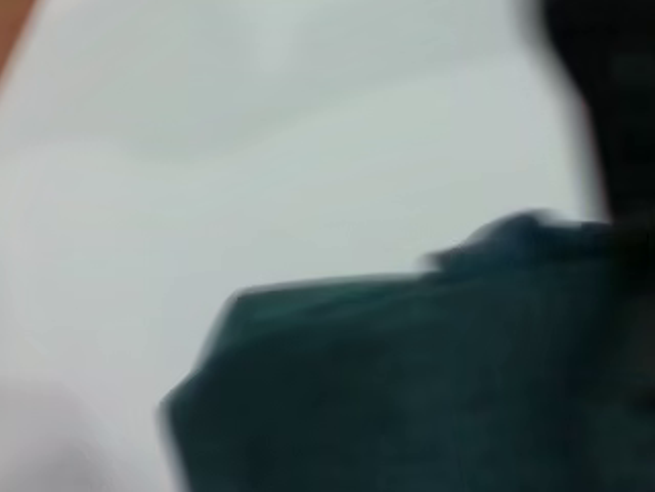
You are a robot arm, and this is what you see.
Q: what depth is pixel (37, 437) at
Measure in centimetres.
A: 43.0
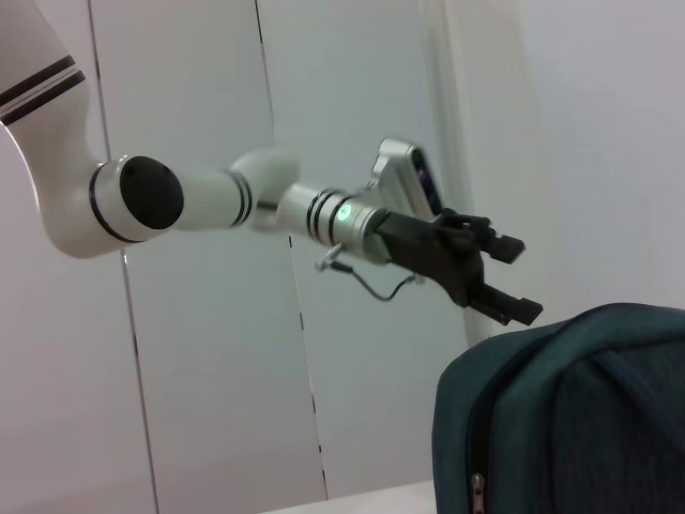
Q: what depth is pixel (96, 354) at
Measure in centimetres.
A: 148.4
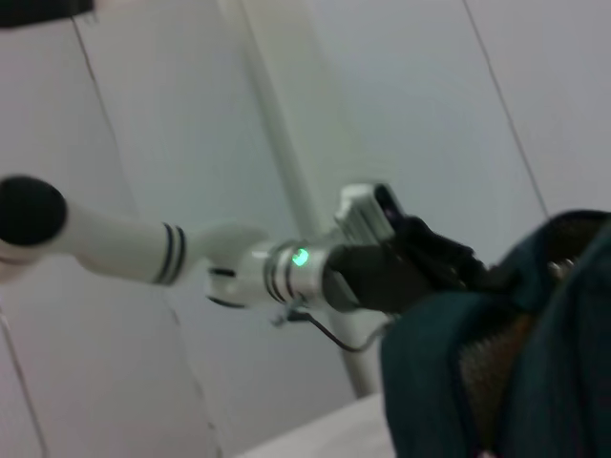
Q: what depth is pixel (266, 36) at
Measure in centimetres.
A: 134.9
